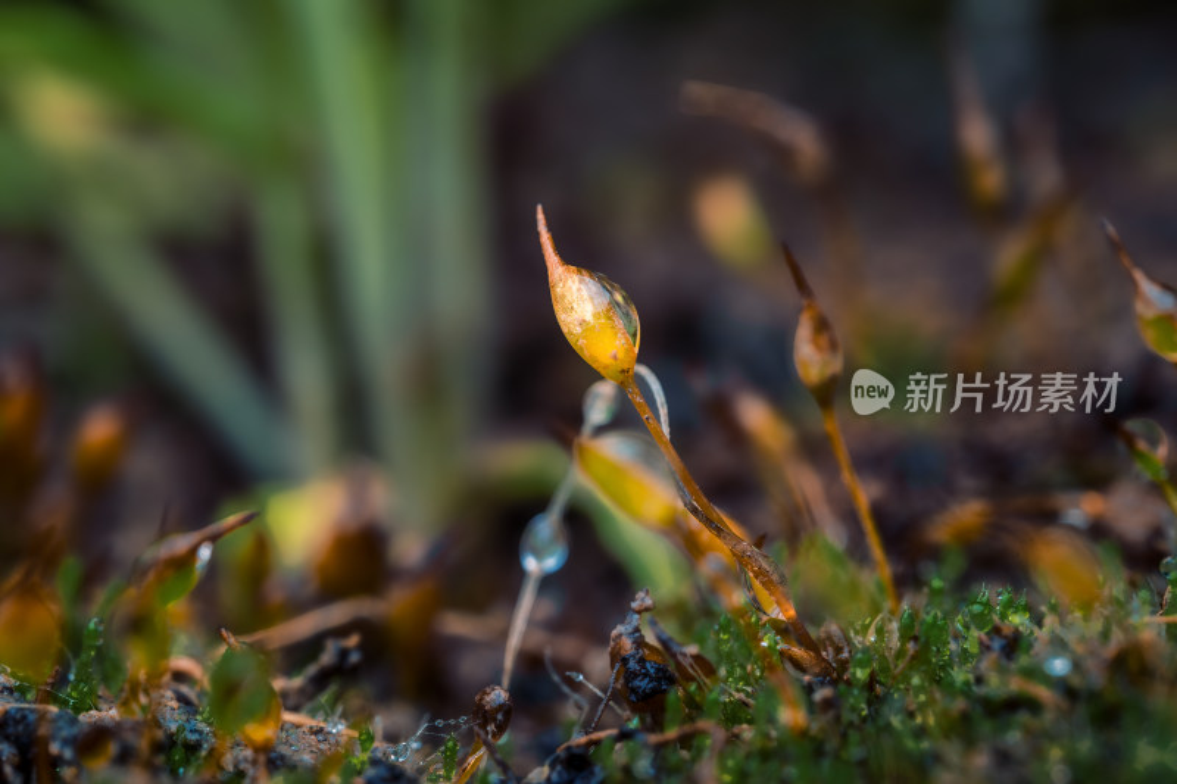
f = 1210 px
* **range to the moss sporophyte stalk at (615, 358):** 2.3 cm.
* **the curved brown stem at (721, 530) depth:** 2.3 cm.
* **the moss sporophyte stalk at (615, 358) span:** 1.0 cm.
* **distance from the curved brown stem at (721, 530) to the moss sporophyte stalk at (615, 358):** 0.4 cm.
